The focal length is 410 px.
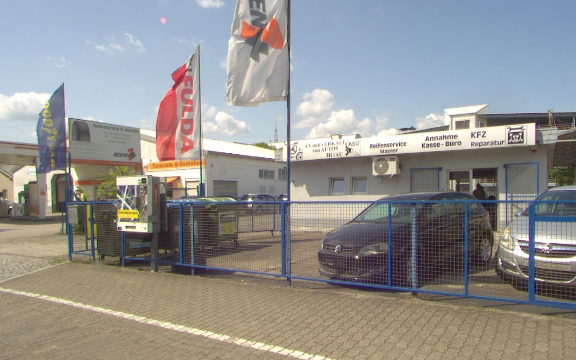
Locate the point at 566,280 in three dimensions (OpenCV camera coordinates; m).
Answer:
(3.59, 1.24, 5.09)

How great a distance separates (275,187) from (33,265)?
95.3 feet

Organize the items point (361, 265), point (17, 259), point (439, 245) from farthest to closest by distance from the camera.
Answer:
point (17, 259), point (361, 265), point (439, 245)

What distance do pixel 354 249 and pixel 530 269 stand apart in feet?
7.76

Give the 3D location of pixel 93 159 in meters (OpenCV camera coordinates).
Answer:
(-4.70, -0.46, 10.16)

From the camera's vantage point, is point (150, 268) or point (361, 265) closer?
point (361, 265)

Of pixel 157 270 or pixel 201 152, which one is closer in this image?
pixel 157 270

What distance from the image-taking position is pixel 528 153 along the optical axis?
12572mm

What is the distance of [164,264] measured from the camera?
9246 millimetres

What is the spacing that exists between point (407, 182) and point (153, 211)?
9810mm

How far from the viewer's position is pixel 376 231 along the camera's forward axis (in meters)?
5.55

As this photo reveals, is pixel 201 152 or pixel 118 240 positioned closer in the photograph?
pixel 118 240

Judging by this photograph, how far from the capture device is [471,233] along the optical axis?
185 inches

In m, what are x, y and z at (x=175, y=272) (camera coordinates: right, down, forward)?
(-2.15, 1.71, 7.83)

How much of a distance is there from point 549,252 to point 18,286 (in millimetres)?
8119

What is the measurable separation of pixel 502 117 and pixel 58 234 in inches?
2823

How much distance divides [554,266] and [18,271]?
944 cm

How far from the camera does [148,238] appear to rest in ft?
25.7

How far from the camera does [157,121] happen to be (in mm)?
12660

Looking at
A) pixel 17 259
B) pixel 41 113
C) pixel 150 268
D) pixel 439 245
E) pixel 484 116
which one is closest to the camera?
pixel 439 245

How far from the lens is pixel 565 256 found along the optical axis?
16.7 ft

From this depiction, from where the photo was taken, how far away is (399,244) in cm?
610

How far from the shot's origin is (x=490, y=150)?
13.2m
